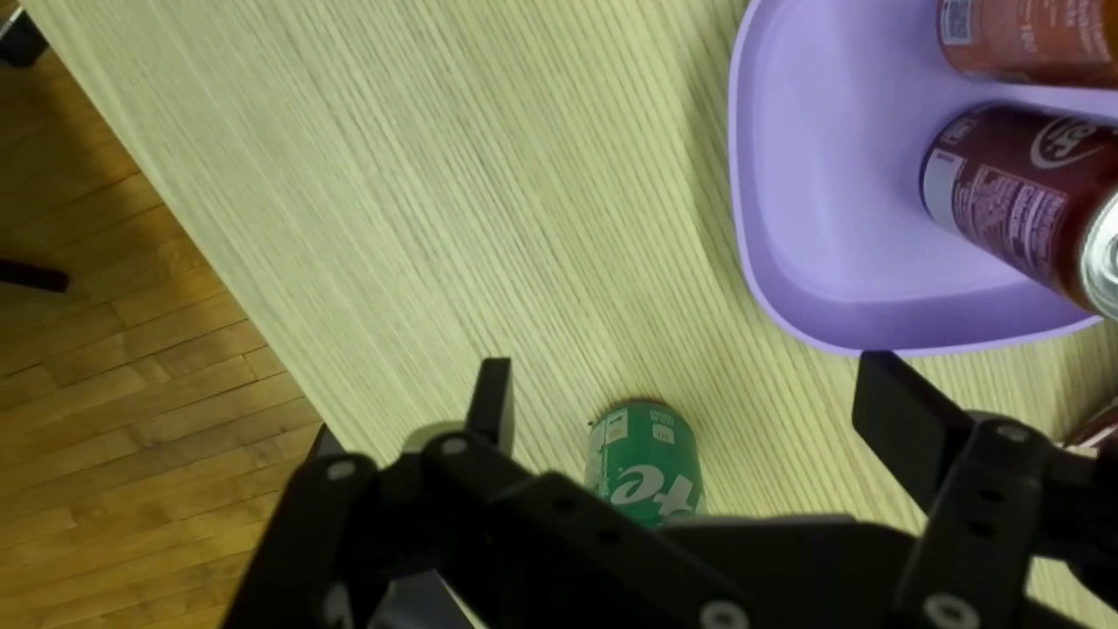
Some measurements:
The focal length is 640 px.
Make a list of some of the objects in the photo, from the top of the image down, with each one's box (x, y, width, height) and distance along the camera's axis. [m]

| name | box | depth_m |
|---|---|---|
| purple plastic tray | [728, 0, 390, 355] | 0.272 |
| dark red soda can | [921, 103, 197, 216] | 0.201 |
| green soda can | [586, 400, 119, 128] | 0.281 |

